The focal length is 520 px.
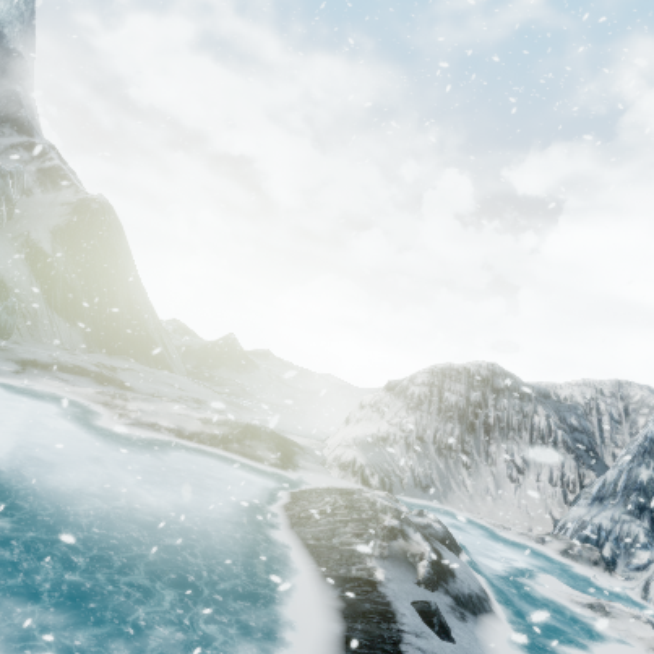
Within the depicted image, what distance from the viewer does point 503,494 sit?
18.9m

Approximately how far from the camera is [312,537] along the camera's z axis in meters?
9.80

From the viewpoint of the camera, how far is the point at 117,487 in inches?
402

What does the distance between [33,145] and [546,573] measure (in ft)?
137

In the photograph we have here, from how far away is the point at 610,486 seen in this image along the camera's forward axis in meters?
18.3

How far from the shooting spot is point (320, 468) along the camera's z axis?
669 inches

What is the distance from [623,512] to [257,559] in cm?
1271

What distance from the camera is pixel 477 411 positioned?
69.4ft

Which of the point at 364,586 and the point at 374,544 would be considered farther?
the point at 374,544

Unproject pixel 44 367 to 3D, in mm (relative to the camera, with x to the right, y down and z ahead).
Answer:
(-10908, 1573, 18865)

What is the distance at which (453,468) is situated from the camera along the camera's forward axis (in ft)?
63.3

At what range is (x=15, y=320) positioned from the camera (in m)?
24.1

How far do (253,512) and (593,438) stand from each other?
1570 centimetres

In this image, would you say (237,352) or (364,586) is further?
(237,352)

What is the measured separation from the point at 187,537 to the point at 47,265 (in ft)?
82.5

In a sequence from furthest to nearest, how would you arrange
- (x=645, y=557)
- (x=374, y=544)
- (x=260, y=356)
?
(x=260, y=356) > (x=645, y=557) > (x=374, y=544)

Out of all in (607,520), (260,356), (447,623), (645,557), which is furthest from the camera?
(260,356)

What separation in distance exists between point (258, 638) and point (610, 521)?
13.6 m

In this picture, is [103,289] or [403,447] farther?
[103,289]

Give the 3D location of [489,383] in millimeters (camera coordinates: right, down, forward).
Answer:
(6252, 2158, 22039)

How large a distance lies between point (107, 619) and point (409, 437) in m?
14.6

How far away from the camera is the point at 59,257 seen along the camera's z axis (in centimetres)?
2981

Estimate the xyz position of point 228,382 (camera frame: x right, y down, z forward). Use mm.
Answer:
(-7175, 3837, 36554)
